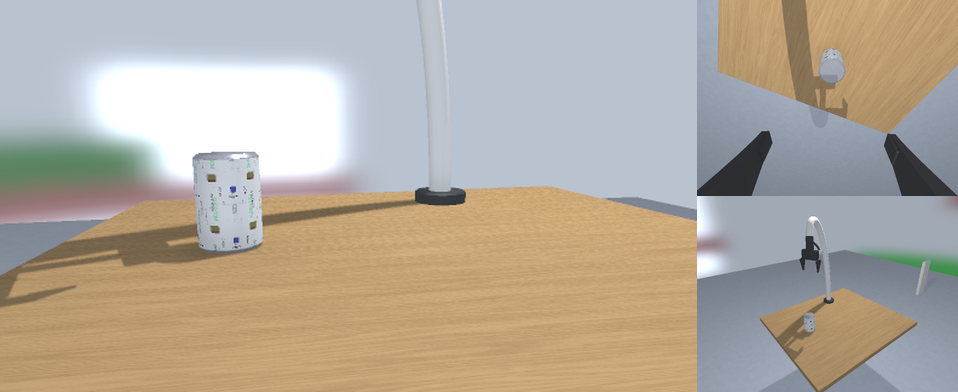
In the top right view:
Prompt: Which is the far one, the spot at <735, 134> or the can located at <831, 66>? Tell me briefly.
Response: Looks like the spot at <735, 134>.

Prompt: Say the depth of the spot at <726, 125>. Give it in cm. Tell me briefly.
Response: 185.3 cm.

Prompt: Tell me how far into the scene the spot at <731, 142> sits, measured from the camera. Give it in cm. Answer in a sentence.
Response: The camera is 204.0 cm from the spot at <731, 142>.

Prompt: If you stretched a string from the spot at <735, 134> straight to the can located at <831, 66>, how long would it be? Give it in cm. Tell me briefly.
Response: About 212.6 cm, straight-line.

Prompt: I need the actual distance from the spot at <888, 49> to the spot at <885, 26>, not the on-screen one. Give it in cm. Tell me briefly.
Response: approx 7.0 cm

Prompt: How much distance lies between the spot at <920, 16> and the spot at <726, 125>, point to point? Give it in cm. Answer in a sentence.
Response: The distance is about 225.8 cm.

